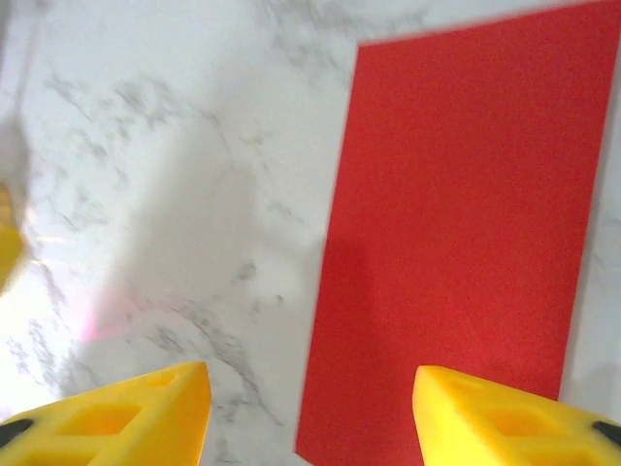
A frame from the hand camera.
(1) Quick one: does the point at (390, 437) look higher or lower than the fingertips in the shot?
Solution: lower
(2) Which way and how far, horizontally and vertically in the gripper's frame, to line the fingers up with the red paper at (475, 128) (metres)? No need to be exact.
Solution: 0.06 m right, 0.05 m up
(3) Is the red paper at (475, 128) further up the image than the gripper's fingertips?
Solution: yes
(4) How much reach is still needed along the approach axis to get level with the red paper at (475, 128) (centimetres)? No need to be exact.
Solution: 8 cm
